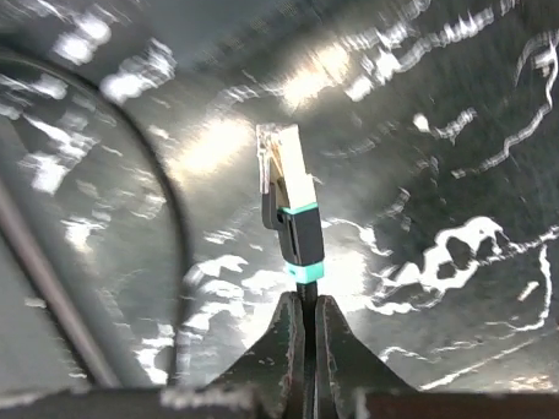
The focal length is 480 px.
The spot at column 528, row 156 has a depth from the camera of 0.205 m.
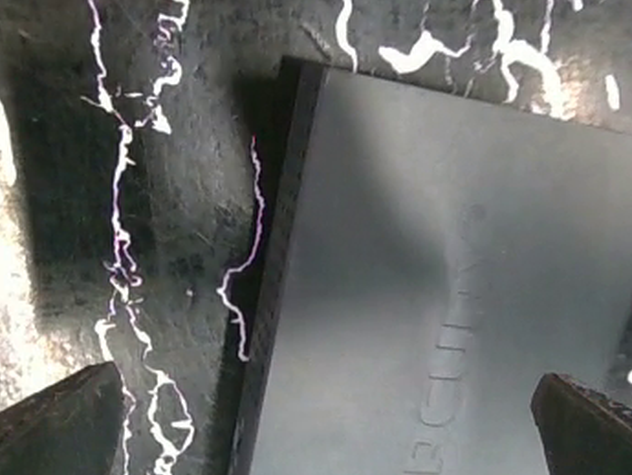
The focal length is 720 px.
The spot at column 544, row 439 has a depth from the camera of 0.143 m.
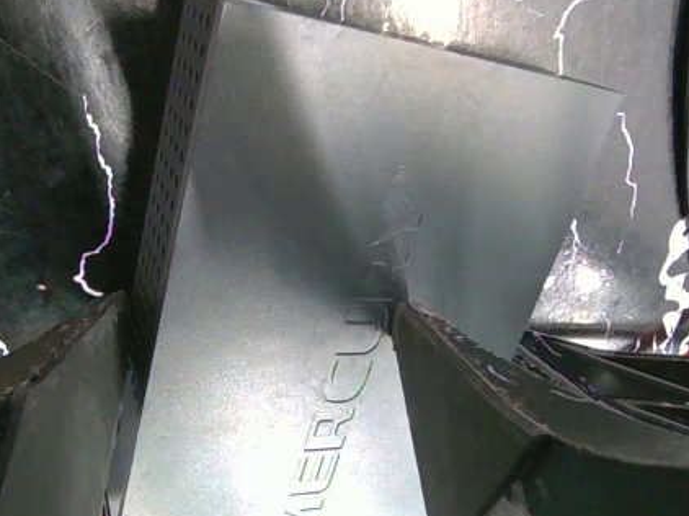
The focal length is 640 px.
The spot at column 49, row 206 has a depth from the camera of 0.130 m.
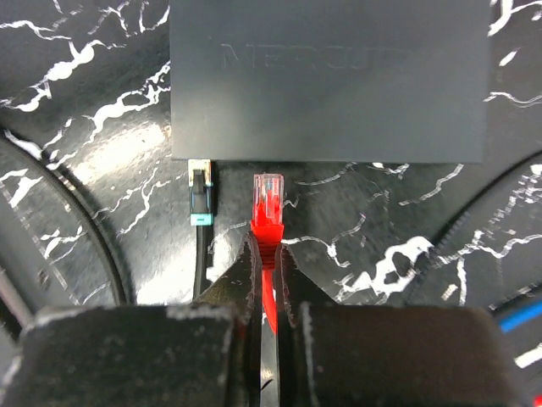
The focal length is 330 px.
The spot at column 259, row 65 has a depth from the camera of 0.160 m.
